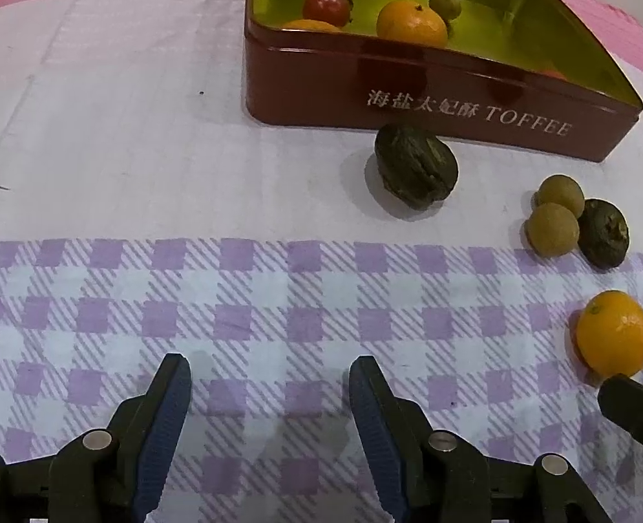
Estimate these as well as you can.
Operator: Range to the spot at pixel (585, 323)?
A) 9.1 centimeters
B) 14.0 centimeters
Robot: B
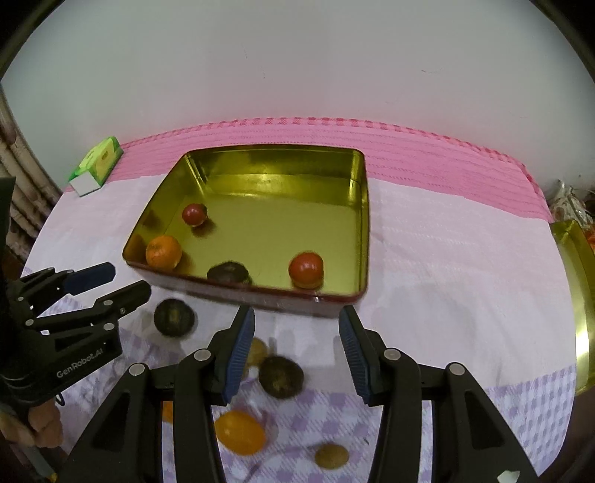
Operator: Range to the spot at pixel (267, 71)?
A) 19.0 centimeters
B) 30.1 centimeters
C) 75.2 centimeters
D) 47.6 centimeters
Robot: B
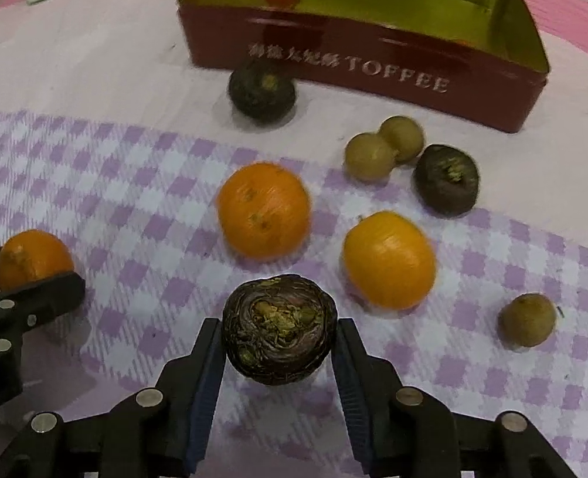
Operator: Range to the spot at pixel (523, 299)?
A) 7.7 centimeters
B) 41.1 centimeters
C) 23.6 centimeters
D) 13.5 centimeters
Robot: D
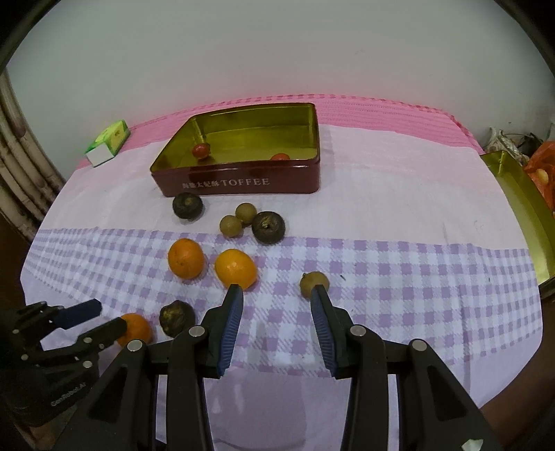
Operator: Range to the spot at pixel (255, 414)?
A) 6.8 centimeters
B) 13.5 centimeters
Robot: B
